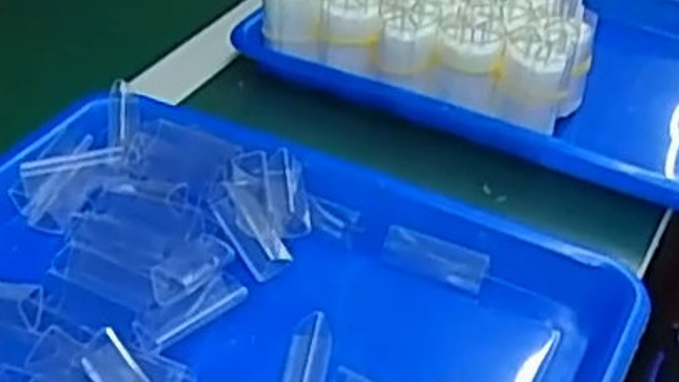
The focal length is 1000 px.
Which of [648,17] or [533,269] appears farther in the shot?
[648,17]

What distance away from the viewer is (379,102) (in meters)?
0.632

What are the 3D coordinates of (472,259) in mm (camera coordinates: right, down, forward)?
(68, 35, 512)

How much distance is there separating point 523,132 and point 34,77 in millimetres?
1019

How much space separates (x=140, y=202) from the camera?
1.696 feet

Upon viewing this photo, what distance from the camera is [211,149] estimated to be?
53.9cm

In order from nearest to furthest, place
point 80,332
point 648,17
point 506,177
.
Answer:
point 80,332 < point 506,177 < point 648,17

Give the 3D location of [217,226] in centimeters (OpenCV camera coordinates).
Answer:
(-6.2, 1.8, 51.0)

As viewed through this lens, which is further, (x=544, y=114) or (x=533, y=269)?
(x=544, y=114)

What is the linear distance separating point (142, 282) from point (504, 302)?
0.178 metres

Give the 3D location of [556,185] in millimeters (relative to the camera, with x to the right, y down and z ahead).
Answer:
(127, -3, 592)

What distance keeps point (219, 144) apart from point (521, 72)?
0.184 meters

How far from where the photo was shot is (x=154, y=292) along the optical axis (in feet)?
1.549

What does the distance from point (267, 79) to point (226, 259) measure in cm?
18.2

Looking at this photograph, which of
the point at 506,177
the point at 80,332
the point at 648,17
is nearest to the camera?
the point at 80,332

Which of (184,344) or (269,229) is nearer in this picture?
(184,344)

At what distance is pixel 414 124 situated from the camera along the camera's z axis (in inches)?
24.83

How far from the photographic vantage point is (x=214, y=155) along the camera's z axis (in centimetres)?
53.5

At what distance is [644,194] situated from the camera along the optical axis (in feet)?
1.877

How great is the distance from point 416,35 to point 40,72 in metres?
0.977

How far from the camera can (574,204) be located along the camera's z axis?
588 mm

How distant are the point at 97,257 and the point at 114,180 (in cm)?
6.0

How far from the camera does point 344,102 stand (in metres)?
0.644
